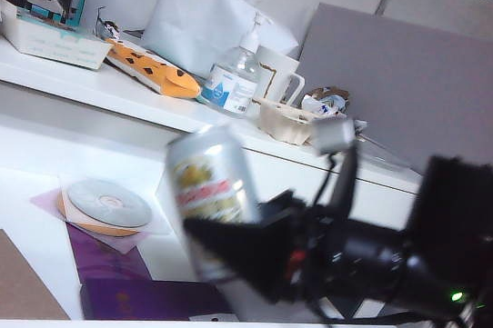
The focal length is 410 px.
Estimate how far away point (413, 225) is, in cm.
29.4
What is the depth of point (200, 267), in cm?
30.0
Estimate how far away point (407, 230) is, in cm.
29.9
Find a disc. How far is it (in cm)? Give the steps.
Position in the image: (113, 204)
Endpoints: (72, 184), (148, 222)
Apparent size = √((148 − 72)² + (222 − 184)²) = 85 px
Actual size ≈ 11.4 cm
Distance from the camera = focal length × actual size / apparent size = 410 × 11.4 / 85 = 55.0 cm
